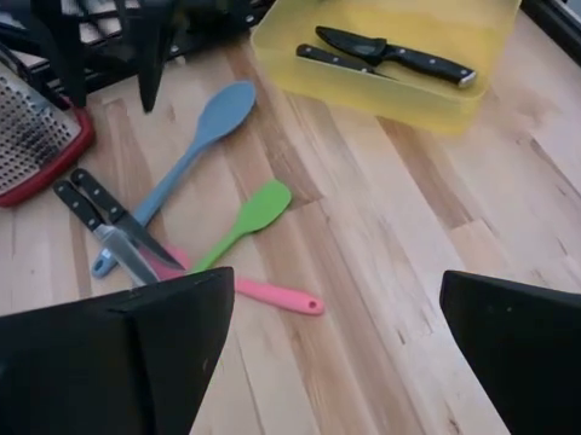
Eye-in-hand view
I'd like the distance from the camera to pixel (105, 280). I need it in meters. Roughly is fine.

0.41

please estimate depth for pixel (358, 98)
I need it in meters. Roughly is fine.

0.43

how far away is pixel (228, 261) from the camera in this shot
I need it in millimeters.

398

